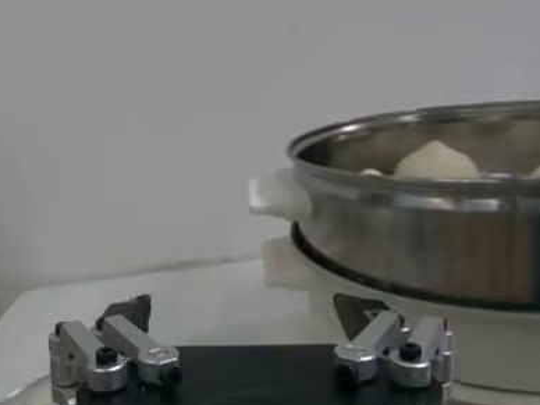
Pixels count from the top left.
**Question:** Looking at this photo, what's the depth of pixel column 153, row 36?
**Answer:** Approximately 61.4 centimeters

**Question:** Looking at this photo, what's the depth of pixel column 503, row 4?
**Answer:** Approximately 65.9 centimeters

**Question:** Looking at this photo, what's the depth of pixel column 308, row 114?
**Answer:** Approximately 67.0 centimeters

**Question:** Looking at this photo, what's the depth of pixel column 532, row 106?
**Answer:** Approximately 44.9 centimeters

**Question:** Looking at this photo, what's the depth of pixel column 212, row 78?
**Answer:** Approximately 63.9 centimeters

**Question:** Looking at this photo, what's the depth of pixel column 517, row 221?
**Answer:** Approximately 24.1 centimeters

